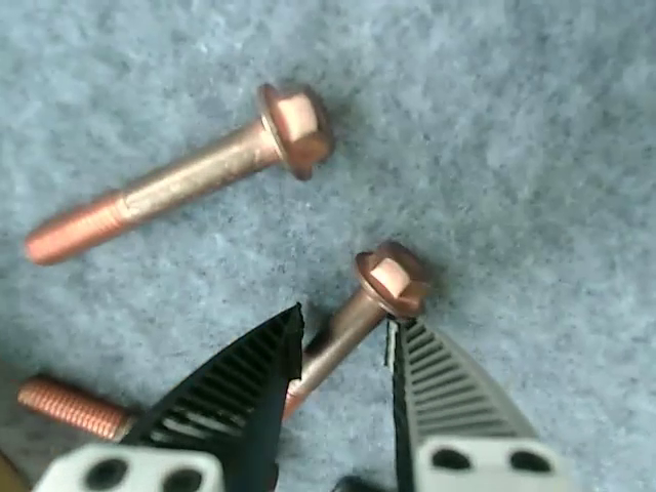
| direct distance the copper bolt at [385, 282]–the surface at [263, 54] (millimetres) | 56 |
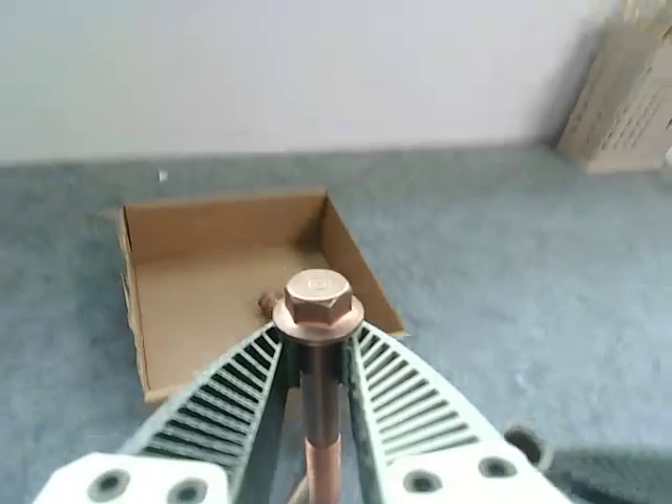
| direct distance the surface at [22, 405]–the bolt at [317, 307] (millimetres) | 252 |
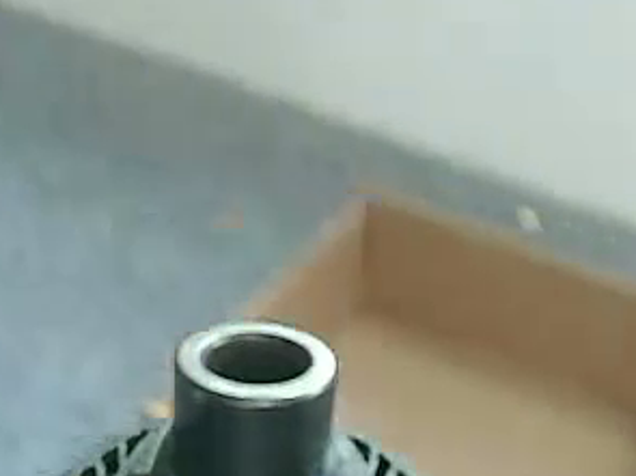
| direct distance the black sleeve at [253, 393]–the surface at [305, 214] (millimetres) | 379 |
